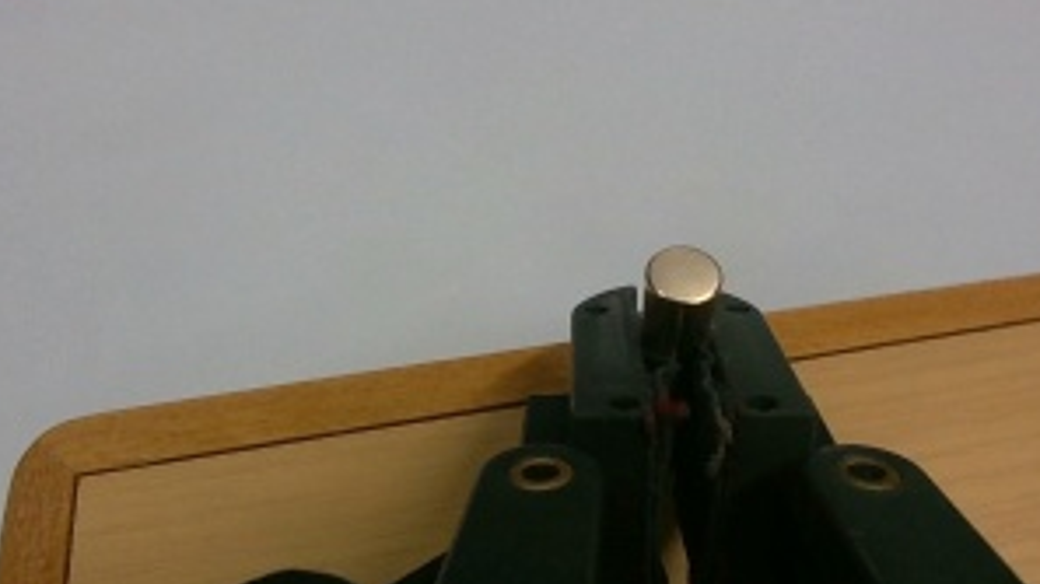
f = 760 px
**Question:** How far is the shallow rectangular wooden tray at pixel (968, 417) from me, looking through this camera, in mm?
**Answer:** Its depth is about 130 mm.

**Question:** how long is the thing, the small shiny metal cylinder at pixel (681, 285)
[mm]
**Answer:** Looks like 12 mm.

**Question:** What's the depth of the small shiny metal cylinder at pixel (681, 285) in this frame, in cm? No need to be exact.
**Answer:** 8 cm, roughly.

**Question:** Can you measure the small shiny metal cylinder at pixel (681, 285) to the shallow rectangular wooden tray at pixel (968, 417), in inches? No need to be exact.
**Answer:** Best guess: 3 in.

